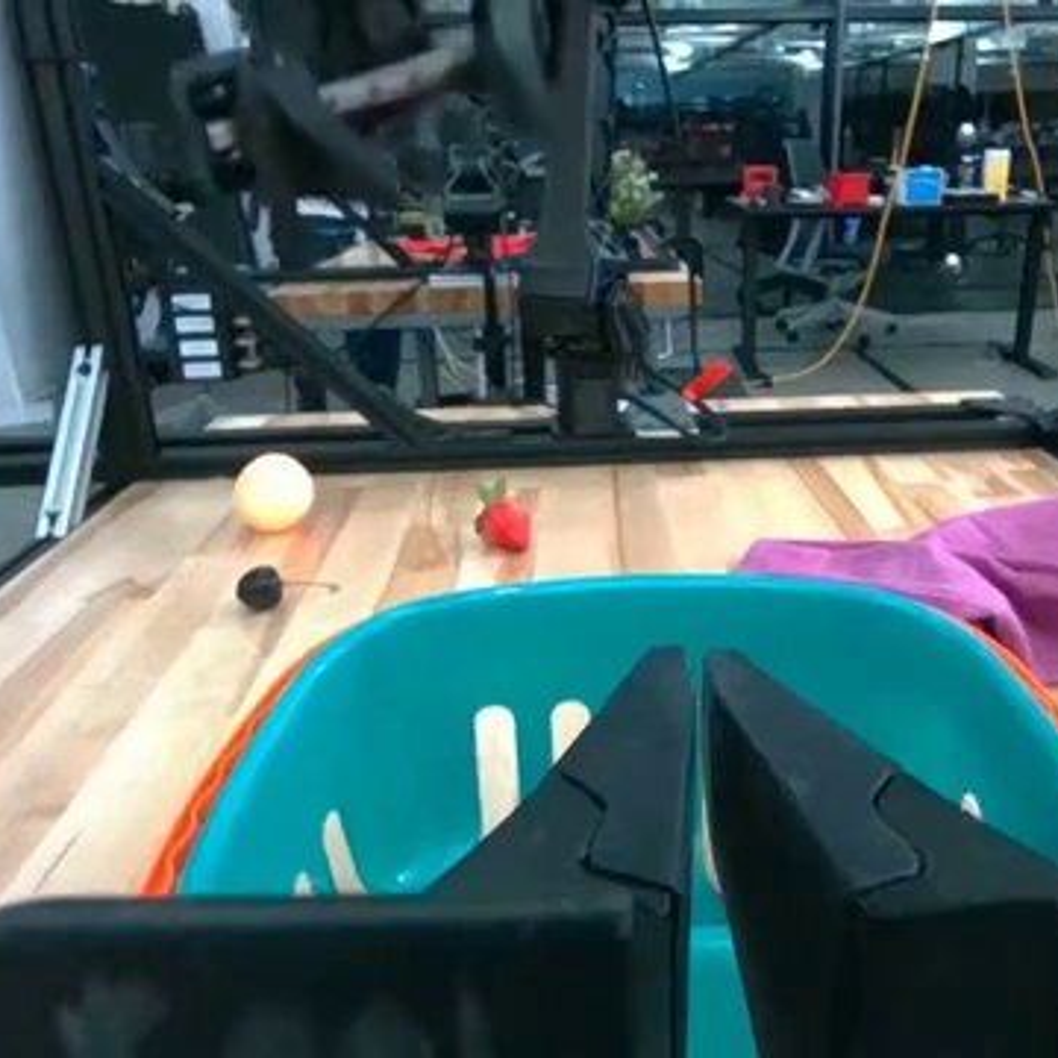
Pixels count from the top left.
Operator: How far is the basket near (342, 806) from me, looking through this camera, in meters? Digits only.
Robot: 0.302
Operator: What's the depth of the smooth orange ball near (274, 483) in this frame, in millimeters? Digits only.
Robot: 637
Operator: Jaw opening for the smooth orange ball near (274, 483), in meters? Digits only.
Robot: 0.052
